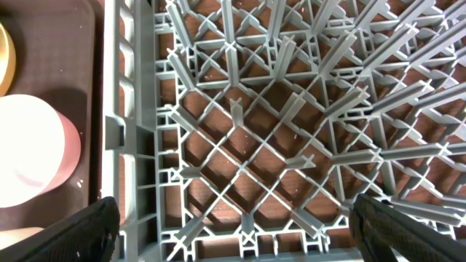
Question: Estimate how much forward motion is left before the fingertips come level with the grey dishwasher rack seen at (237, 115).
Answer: Looks like 135 millimetres.

